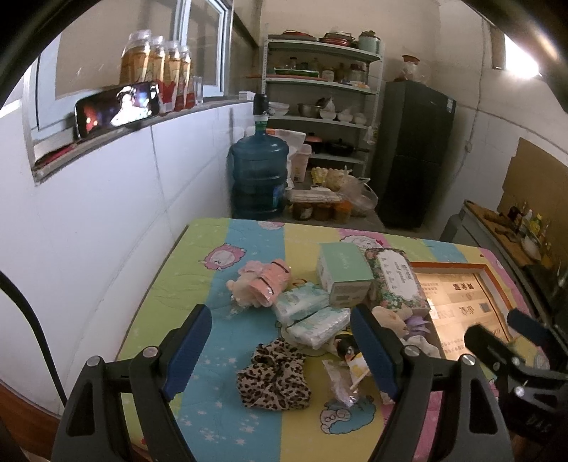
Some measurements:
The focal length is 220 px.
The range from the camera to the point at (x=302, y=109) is 1651 mm.
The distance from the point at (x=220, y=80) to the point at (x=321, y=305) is 1127 mm.
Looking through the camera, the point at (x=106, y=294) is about 237 mm away.
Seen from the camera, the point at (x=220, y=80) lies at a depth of 829 mm.
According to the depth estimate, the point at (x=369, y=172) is 2055 mm from the camera.
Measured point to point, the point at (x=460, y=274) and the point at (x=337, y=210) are 707 mm apart.
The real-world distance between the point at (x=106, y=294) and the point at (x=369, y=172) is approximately 2324 mm.
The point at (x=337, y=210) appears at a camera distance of 1037 mm.
